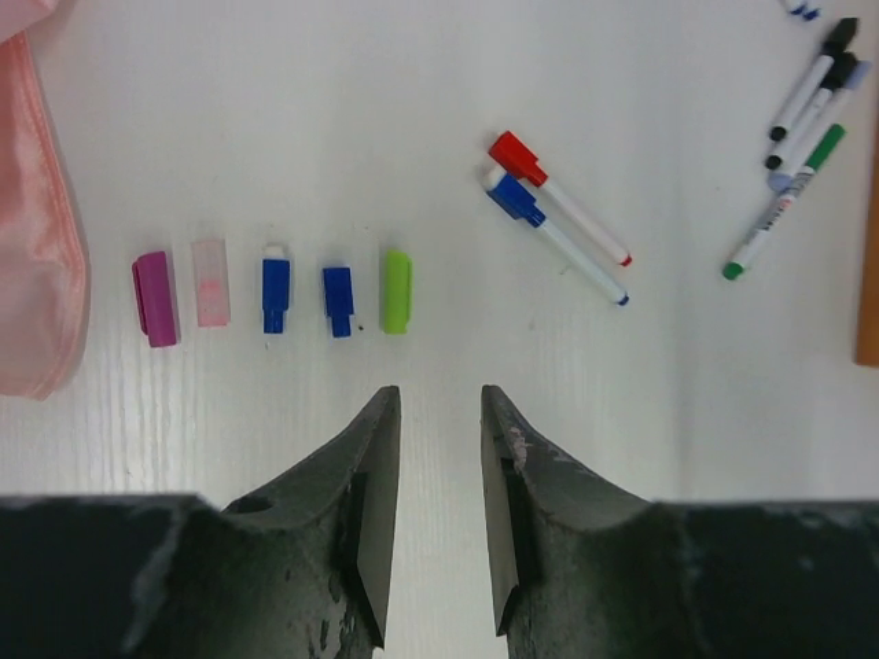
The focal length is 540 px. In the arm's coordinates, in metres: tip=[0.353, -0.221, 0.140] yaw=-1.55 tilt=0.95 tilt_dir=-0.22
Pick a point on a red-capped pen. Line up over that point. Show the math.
Red-capped pen: pixel (558, 199)
Spot straight below the gripper: (363, 375)
Offset right in the picture: about 0.108 m
Offset up in the picture: about 0.096 m
Picture right, in the arm's axes = (cos(yaw), sin(yaw)) = (cos(-1.55), sin(-1.55)) = (0.021, -1.000)
Picture up, in the arm's axes = (-sin(yaw), cos(yaw)) = (1.000, 0.021)
Move = offset right * picture right + offset up * picture up = 0.108 * (0.021, -1.000) + 0.096 * (1.000, 0.021) = (0.098, -0.106) m
Goal = tip + move = (0.353, -0.221) + (0.098, -0.106) = (0.451, -0.327) m
Distance to move = sqrt(0.098^2 + (-0.106)^2) = 0.144 m
Lined up already (within 0.02 m)? 0.144 >= 0.02, so no
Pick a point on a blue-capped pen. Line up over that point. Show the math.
Blue-capped pen: pixel (554, 236)
Spot straight below the gripper: (363, 375)
Offset right in the picture: about 0.106 m
Offset up in the picture: about 0.075 m
Picture right, in the arm's axes = (cos(yaw), sin(yaw)) = (cos(-1.55), sin(-1.55)) = (0.021, -1.000)
Picture up, in the arm's axes = (-sin(yaw), cos(yaw)) = (1.000, 0.021)
Move = offset right * picture right + offset up * picture up = 0.106 * (0.021, -1.000) + 0.075 * (1.000, 0.021) = (0.077, -0.104) m
Goal = tip + move = (0.353, -0.221) + (0.077, -0.104) = (0.430, -0.325) m
Distance to move = sqrt(0.077^2 + (-0.104)^2) = 0.129 m
Lined up already (within 0.02 m)? 0.129 >= 0.02, so no
